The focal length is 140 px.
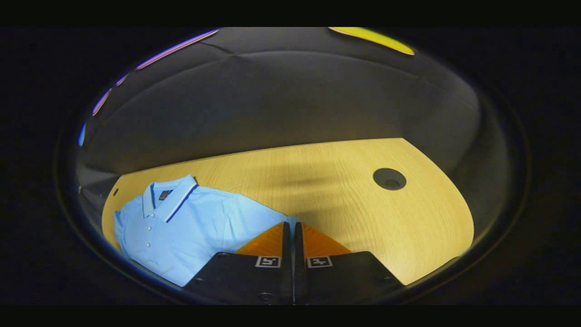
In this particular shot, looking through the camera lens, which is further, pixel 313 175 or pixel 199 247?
pixel 313 175

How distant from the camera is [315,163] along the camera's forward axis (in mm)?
235

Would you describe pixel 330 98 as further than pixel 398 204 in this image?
Yes

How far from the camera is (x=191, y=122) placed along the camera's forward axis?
0.200 metres

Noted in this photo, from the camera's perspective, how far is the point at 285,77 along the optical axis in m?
0.158

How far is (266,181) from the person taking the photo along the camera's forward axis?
0.214 meters

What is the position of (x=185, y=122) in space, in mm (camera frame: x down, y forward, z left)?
(-122, 194, 220)

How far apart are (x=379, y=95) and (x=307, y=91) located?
0.151 meters

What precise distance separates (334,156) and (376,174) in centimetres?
8.8

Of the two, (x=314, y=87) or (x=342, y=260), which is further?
(x=314, y=87)

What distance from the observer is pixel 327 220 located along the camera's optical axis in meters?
0.152

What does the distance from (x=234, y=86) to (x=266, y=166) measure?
17.5 cm

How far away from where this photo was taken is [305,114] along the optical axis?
23.0 cm

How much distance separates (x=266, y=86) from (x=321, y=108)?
0.357ft

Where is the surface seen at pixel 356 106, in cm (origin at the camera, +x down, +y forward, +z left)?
(-15.0, 20.9, -12.7)

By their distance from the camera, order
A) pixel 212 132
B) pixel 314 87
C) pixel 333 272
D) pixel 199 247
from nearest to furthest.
pixel 333 272 < pixel 199 247 < pixel 314 87 < pixel 212 132

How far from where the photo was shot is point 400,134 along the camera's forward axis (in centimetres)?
27.1

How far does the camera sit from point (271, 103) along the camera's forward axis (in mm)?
202

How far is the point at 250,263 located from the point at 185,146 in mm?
346

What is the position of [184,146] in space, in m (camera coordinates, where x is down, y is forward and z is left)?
(-0.080, 0.259, 0.274)

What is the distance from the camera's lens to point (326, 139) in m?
0.289

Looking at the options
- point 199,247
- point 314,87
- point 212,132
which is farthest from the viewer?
point 212,132

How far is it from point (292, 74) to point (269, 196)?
215mm
